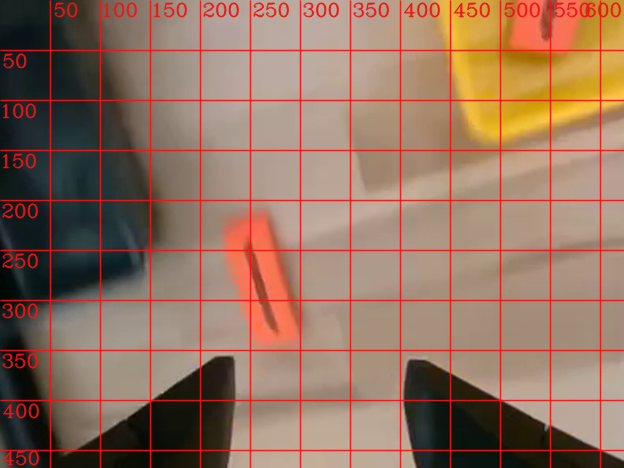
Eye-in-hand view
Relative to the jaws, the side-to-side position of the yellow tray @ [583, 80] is 110 millimetres to the right.
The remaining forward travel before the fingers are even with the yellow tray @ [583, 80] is 116 millimetres.
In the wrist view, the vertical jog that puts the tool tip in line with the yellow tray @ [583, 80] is 65 millimetres up.
